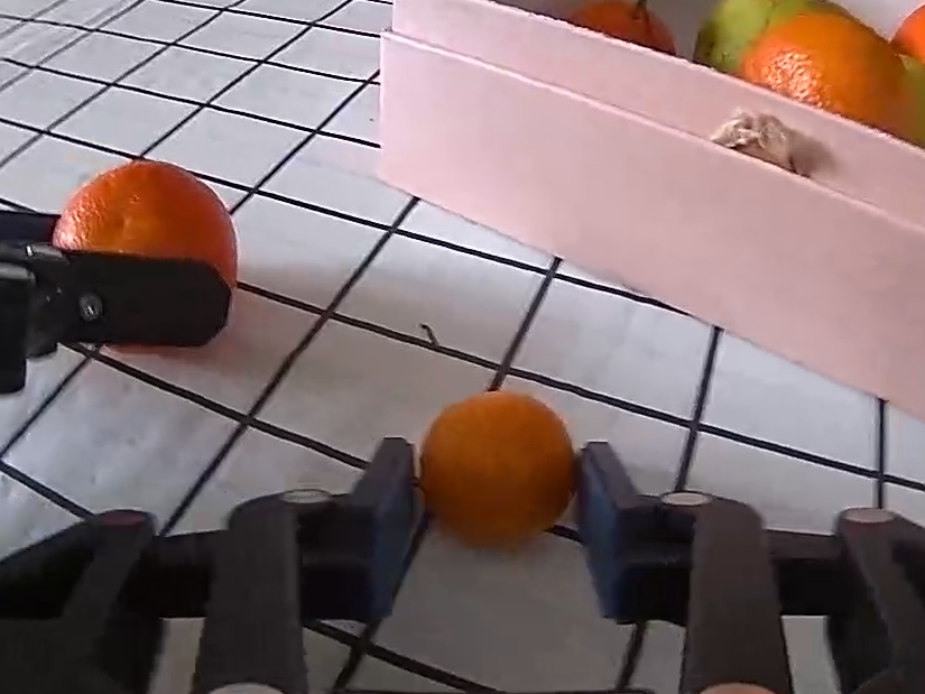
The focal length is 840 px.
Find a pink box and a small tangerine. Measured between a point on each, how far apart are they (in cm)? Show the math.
Pink box: at (708, 203), depth ≈ 19.3 cm
Small tangerine: at (497, 466), depth ≈ 13.3 cm
Offset in the image plane ≈ 6.9 cm
Depth offset = 19.3 - 13.3 = 6.0 cm
Total distance = sqrt(offset in the image plane^2 + depth offset^2) = sqrt(6.9^2 + 6.0^2) = 9.1 cm
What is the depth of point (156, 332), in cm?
15.8
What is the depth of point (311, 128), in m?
0.277
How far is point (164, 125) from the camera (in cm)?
27.4
